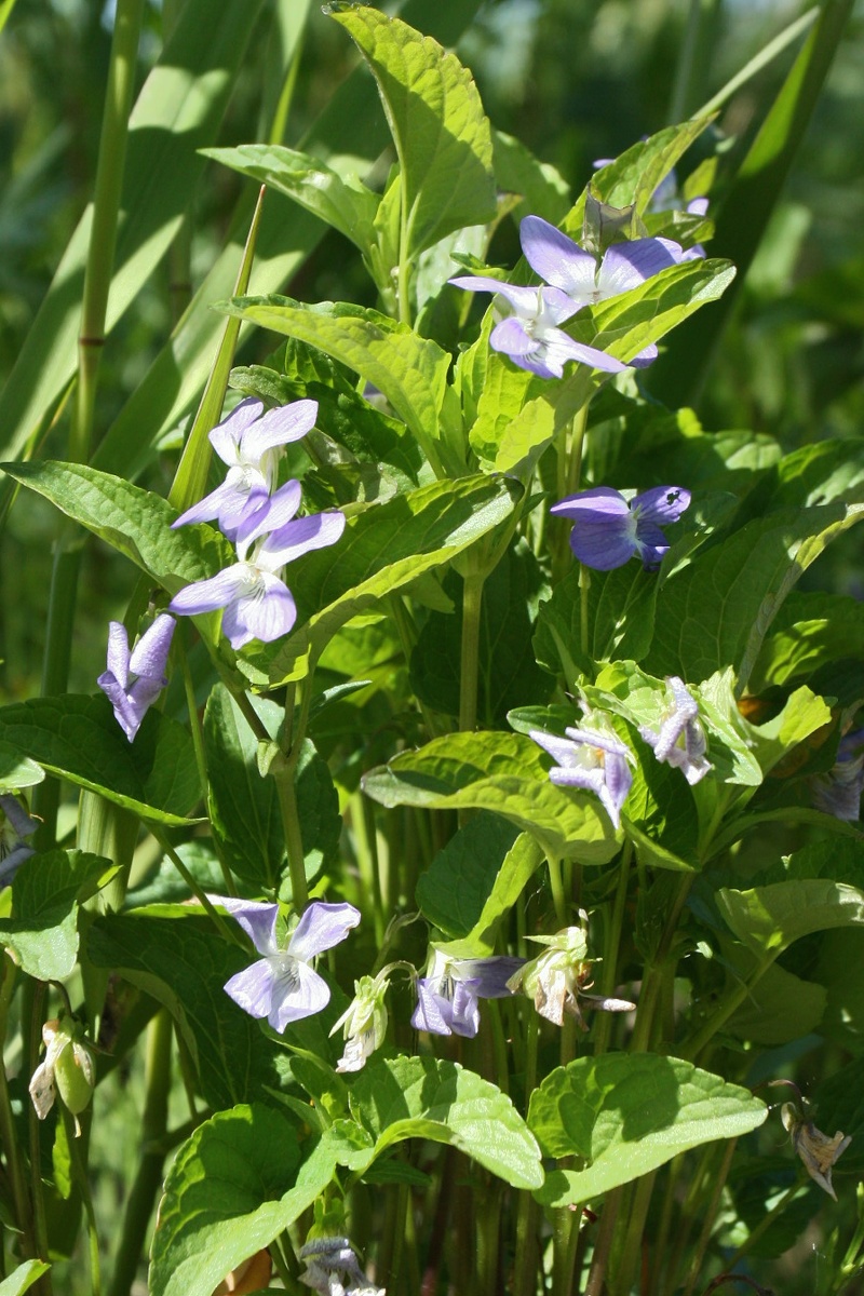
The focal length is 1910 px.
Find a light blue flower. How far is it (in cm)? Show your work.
Pixel: (289, 964)
Opposite edges: (260, 1016), (315, 901)
Size in pixels = √((315 − 260)² + (1016 − 901)²) = 127 px
True size ≈ 1.8 cm
Distance = focal length × true size / size in pixels = 1910 × 1.8 / 127 = 27.1 cm
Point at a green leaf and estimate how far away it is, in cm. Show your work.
Pixel: (382, 563)
Opposite edges: (245, 666), (501, 480)
Size in pixels = √((501 − 245)² + (666 − 480)²) = 316 px
True size ≈ 4.4 cm
Distance = focal length × true size / size in pixels = 1910 × 4.4 / 316 = 26.6 cm
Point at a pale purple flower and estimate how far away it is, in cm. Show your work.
Pixel: (261, 569)
Opposite edges: (221, 628), (299, 485)
Size in pixels = √((299 − 221)² + (628 − 485)²) = 163 px
True size ≈ 2.2 cm
Distance = focal length × true size / size in pixels = 1910 × 2.2 / 163 = 25.8 cm
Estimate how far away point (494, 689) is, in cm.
31.9
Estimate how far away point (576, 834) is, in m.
0.26
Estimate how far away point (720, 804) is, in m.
0.28
